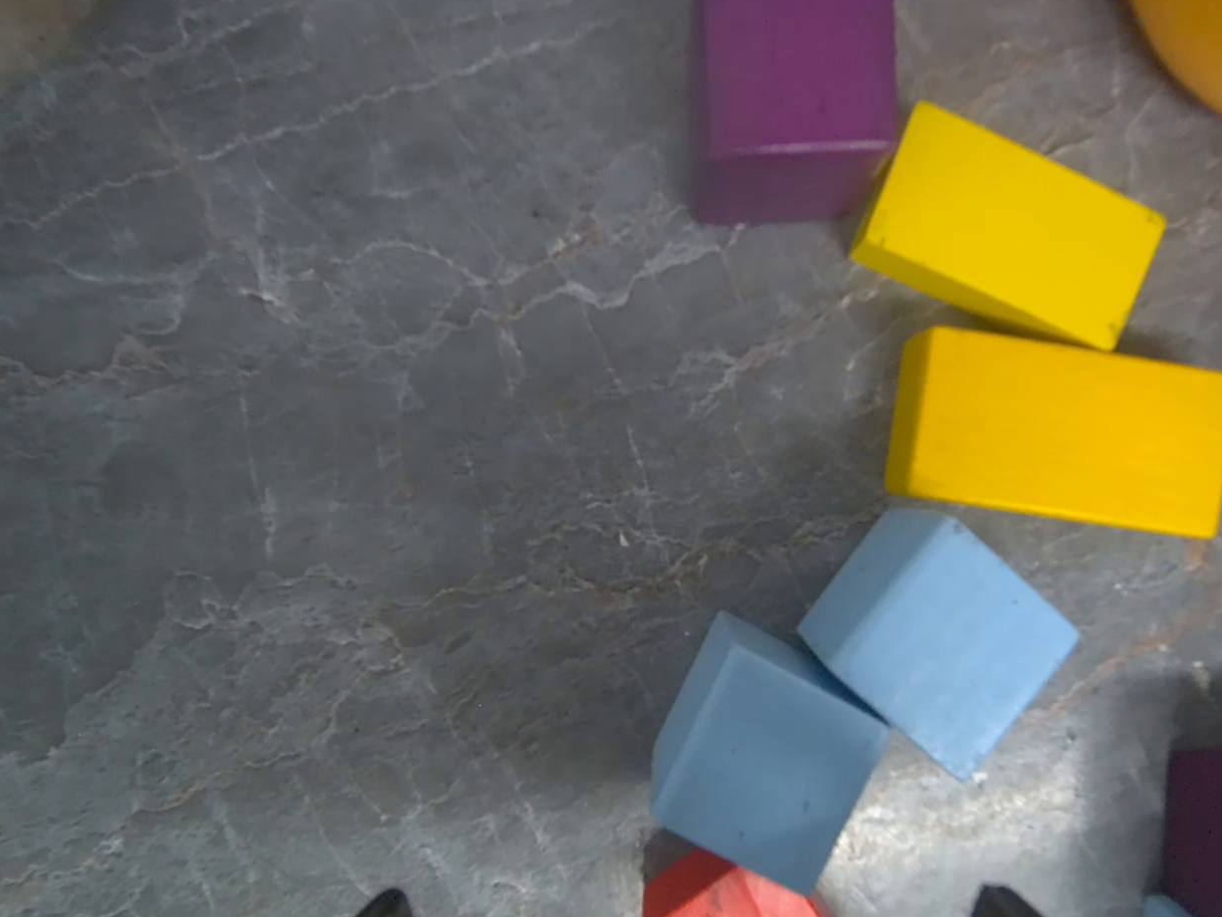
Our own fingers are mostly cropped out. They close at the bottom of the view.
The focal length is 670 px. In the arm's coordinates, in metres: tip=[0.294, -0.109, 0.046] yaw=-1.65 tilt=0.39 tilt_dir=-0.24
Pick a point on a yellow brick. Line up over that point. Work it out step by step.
Yellow brick: at (993, 231)
Spot straight below the gripper: (688, 855)
Gap right in the picture ≈ 0.056 m
Gap up in the picture ≈ 0.097 m
Picture right, in the arm's axes = (cos(yaw), sin(yaw)) = (cos(-1.65), sin(-1.65)) = (-0.079, -0.997)
Picture up, in the arm's axes = (-sin(yaw), cos(yaw)) = (0.997, -0.079)
Move = gap right * picture right + gap up * picture up = 0.056 * (-0.079, -0.997) + 0.097 * (0.997, -0.079) = (0.092, -0.063) m
Goal = tip + move = (0.294, -0.109) + (0.092, -0.063) = (0.386, -0.172) m
Length of the move = sqrt(0.092^2 + (-0.063)^2) = 0.112 m
Lined up before the move (within 0.02 m)? 0.112 >= 0.02, so no
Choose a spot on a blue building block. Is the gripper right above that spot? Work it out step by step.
Blue building block: at (927, 625)
Spot straight below the gripper: (688, 855)
Gap right in the picture ≈ 0.038 m
Gap up in the picture ≈ 0.035 m
Picture right, in the arm's axes = (cos(yaw), sin(yaw)) = (cos(-1.65), sin(-1.65)) = (-0.079, -0.997)
Picture up, in the arm's axes = (-sin(yaw), cos(yaw)) = (0.997, -0.079)
Move = gap right * picture right + gap up * picture up = 0.038 * (-0.079, -0.997) + 0.035 * (0.997, -0.079) = (0.032, -0.041) m
Goal = tip + move = (0.294, -0.109) + (0.032, -0.041) = (0.326, -0.150) m
Length of the move = sqrt(0.032^2 + (-0.041)^2) = 0.052 m
Lined up (within 0.02 m)? 0.052 >= 0.02, so no
